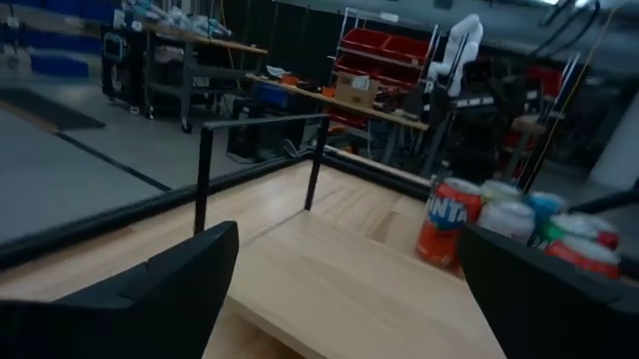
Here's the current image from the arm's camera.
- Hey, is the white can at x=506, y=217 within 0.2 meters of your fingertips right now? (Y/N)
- N
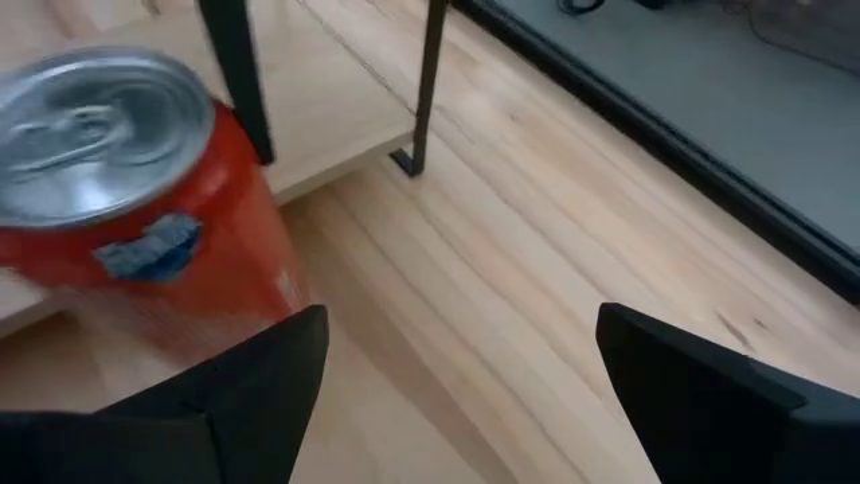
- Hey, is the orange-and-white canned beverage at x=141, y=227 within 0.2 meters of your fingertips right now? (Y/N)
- Y
